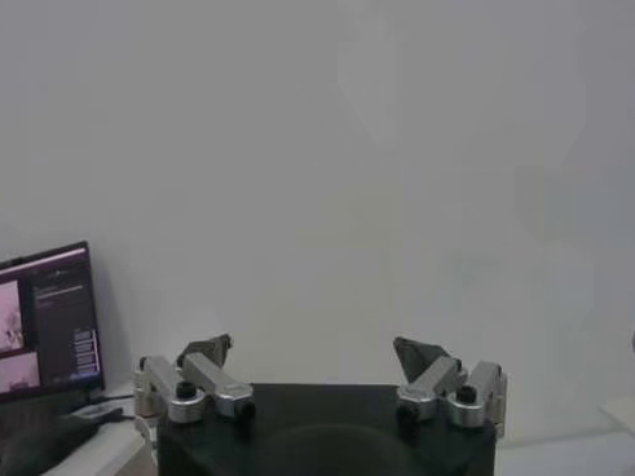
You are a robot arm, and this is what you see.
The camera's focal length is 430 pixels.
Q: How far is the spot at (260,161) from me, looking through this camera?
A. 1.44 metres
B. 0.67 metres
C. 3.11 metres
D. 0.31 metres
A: B
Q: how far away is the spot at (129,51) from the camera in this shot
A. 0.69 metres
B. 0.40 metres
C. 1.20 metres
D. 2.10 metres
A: A
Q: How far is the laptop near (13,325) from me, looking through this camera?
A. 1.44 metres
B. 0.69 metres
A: B
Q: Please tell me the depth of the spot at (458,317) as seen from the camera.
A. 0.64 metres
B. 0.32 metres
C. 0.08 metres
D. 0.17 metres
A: A
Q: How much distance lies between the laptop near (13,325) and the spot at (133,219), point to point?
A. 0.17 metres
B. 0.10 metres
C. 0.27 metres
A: C
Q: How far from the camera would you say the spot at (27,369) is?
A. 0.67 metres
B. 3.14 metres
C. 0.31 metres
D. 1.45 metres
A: A
